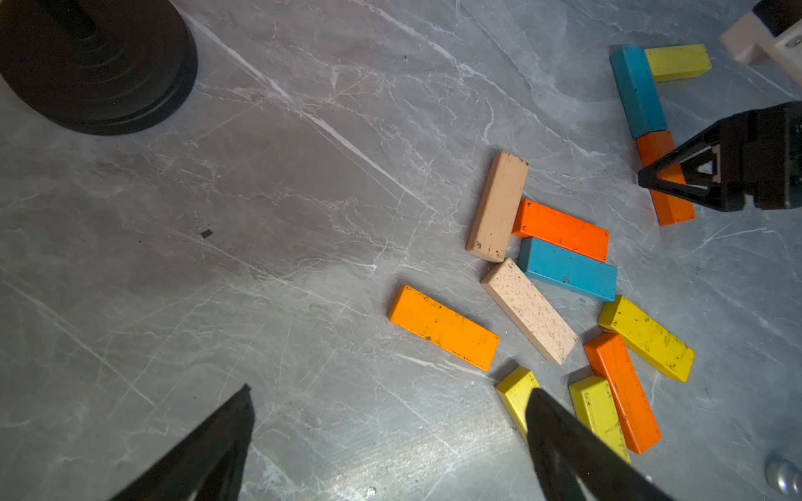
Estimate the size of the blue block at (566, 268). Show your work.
Actual span ≈ 9.2 cm
Opposite edges: (519, 253), (615, 285)
Span in pixels = sqrt((615 - 519)^2 + (285 - 253)^2) = 101 px
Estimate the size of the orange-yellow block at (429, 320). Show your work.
Actual span ≈ 8.7 cm
Opposite edges: (394, 301), (494, 354)
Span in pixels = sqrt((494 - 394)^2 + (354 - 301)^2) = 113 px
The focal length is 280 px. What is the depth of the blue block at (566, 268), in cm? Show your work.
Distance = focal length * actual span / span in pixels = 280 * 9.2 / 101 = 25.5 cm
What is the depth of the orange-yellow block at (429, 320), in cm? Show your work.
Distance = focal length * actual span / span in pixels = 280 * 8.7 / 113 = 21.6 cm
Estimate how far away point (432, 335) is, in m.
0.209
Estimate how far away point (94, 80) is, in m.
0.184
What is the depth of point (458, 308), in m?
0.231
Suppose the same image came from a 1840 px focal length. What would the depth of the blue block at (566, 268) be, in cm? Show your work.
Distance = focal length * actual span / span in pixels = 1840 * 9.2 / 101 = 167.6 cm
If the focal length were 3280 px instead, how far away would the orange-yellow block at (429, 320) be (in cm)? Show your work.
Distance = focal length * actual span / span in pixels = 3280 * 8.7 / 113 = 252.5 cm
